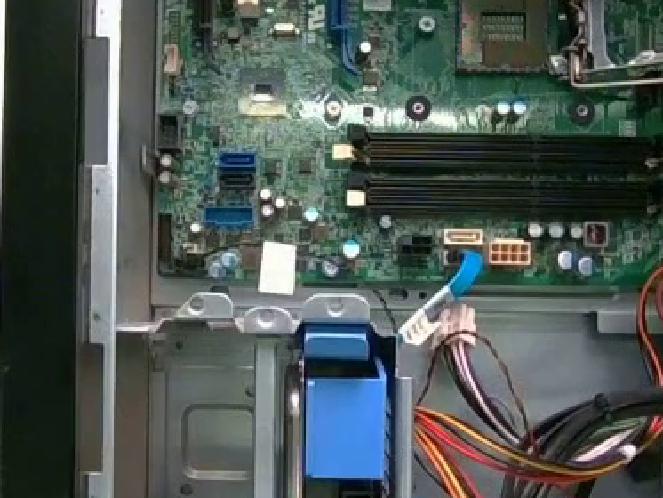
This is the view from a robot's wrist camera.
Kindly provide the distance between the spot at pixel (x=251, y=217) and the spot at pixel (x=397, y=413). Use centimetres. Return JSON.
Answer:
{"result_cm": 15}
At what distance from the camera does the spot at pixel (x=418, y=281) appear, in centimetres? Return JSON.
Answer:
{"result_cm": 33}
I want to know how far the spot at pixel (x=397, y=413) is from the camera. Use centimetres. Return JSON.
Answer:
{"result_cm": 19}
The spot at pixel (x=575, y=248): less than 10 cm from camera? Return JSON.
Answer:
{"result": false}
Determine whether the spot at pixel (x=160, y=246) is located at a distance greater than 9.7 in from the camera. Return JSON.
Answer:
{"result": true}
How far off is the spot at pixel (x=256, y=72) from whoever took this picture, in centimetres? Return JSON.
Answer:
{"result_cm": 33}
